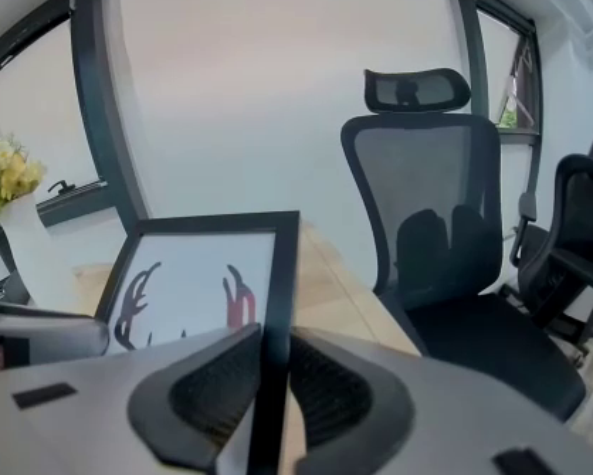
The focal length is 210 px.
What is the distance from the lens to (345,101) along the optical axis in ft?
2.42

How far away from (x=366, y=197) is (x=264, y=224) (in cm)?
46.2

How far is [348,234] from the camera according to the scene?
98.9cm

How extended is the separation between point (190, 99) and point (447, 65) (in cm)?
117.1

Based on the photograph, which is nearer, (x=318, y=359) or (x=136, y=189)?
(x=318, y=359)

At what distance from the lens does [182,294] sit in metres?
0.13

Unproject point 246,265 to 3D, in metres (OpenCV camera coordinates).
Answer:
(-0.032, 0.018, 0.133)

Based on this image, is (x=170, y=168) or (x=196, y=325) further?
(x=170, y=168)

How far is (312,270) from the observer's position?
1.168 feet

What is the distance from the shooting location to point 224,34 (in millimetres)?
540

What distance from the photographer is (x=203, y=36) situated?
1.721 ft

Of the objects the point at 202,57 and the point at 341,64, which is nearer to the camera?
the point at 202,57

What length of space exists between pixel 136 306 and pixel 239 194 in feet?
2.35

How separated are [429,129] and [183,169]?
0.82 m

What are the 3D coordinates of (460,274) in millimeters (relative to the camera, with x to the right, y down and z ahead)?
(499, 116, 571)

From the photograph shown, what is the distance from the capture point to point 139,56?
1.614 ft

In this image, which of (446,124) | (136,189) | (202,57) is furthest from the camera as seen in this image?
(136,189)

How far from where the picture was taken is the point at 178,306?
127 mm

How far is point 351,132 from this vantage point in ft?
1.72

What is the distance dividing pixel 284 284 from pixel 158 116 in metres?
0.82

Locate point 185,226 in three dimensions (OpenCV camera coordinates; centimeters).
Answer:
(-8.3, -0.8, 14.7)

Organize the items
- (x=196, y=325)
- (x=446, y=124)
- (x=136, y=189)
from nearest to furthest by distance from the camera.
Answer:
1. (x=196, y=325)
2. (x=446, y=124)
3. (x=136, y=189)

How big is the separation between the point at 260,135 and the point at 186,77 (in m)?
0.34
